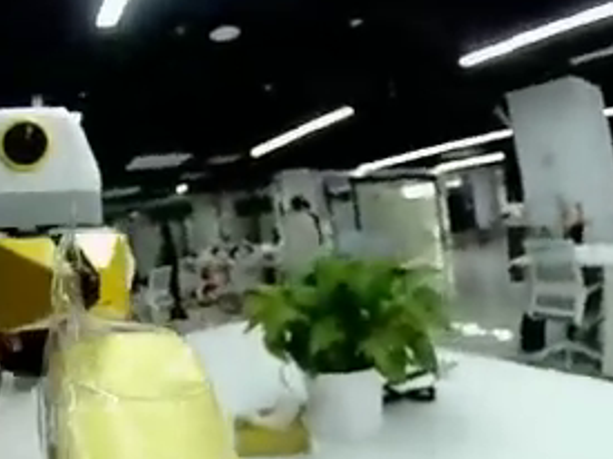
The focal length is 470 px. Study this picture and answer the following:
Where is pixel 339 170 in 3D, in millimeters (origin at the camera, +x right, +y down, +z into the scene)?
(421, -709, 5692)

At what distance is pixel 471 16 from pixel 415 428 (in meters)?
3.831

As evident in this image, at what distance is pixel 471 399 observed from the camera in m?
0.885

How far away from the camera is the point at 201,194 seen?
534.4 cm

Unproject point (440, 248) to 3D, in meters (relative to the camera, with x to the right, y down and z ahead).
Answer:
(1.625, 0.182, 5.538)

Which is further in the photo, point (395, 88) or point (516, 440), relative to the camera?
point (395, 88)

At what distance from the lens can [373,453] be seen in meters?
0.709

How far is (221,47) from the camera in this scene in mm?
3815

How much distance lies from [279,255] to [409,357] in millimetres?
4758

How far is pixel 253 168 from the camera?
5522 millimetres

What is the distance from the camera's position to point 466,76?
16.106ft

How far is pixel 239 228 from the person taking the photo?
17.786 ft

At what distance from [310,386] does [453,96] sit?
5486 millimetres

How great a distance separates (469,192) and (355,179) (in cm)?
140.0

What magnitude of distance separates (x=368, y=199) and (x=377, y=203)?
0.118m

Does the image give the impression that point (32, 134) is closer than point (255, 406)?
Yes

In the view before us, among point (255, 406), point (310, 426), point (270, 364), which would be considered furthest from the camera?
point (270, 364)

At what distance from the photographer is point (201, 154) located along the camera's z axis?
532.3cm

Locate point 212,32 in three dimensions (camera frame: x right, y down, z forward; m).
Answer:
(-0.646, -1.588, 3.500)

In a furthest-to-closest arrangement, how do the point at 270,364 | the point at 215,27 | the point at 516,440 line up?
the point at 215,27, the point at 270,364, the point at 516,440

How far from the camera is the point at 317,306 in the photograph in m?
0.750

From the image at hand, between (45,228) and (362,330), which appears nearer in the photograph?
(45,228)

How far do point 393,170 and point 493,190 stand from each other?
1252mm
